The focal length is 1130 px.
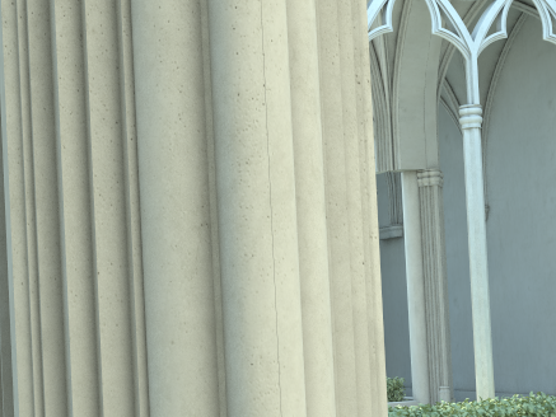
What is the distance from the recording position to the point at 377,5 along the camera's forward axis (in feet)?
39.5

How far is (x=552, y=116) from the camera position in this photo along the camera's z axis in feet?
70.3

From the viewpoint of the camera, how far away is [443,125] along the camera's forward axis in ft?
81.3

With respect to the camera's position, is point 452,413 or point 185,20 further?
point 452,413

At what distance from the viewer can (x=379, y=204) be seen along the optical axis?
26.8m

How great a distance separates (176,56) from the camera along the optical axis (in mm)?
1834

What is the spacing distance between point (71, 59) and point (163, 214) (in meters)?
0.32

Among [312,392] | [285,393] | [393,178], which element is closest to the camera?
[285,393]

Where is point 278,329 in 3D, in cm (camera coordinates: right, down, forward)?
(0, 19, 175)

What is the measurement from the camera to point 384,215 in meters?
26.6

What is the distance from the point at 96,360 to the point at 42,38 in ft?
1.82

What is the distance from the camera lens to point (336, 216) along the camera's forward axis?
203cm

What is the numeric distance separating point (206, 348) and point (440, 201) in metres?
15.9

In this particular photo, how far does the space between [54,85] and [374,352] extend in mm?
762

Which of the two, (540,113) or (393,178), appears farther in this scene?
(393,178)

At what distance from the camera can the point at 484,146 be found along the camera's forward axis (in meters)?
23.3

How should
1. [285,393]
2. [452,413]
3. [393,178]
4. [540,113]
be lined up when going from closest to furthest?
1. [285,393]
2. [452,413]
3. [540,113]
4. [393,178]

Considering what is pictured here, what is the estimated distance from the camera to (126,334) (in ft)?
6.05

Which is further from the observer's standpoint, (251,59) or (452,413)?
(452,413)

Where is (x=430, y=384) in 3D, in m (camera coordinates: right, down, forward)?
(2.30, 2.66, 17.03)

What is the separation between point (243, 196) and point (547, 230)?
20361 mm

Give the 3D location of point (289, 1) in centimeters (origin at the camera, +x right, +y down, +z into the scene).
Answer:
(2, -34, 192)

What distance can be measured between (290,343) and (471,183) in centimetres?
1082
